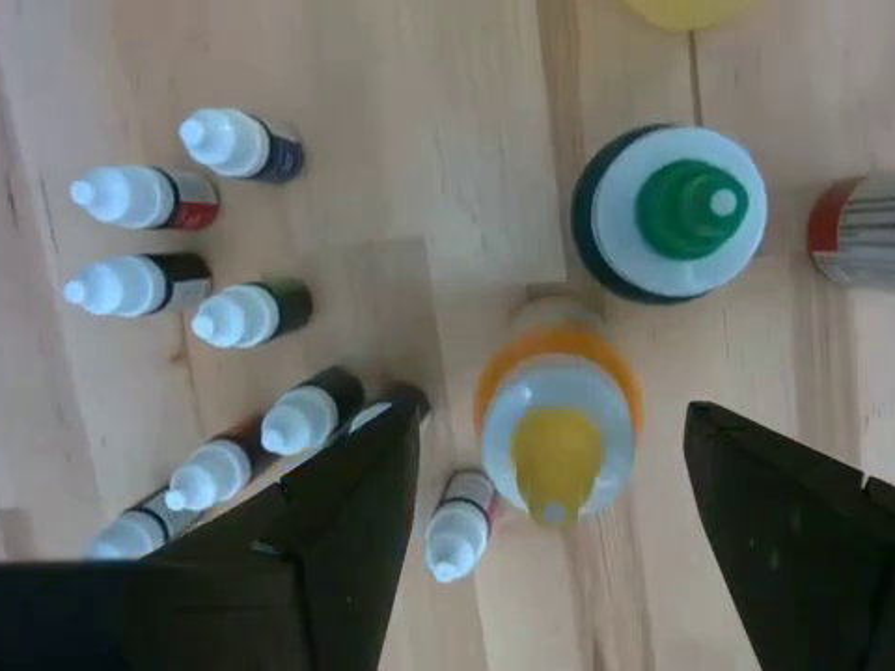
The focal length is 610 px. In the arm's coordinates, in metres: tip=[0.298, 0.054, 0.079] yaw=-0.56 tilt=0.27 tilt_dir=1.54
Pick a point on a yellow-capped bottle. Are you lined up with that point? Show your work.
Yellow-capped bottle: pixel (558, 401)
Where the gripper would land: (565, 435)
Error right in the picture ≈ -0.001 m
Error up in the picture ≈ 0.008 m
Picture right, in the arm's axes = (cos(yaw), sin(yaw)) = (cos(-0.56), sin(-0.56)) = (0.847, -0.531)
Picture up, in the arm's axes = (-sin(yaw), cos(yaw)) = (0.531, 0.847)
Move = error right × picture right + error up × picture up = -0.001 × (0.847, -0.531) + 0.008 × (0.531, 0.847) = (0.003, 0.007) m
Goal = tip + move = (0.298, 0.054) + (0.003, 0.007) = (0.301, 0.061) m
Distance to move = √(0.003² + 0.007²) = 0.008 m
Lined up (within 0.02 m)? 0.008 < 0.02, so yes
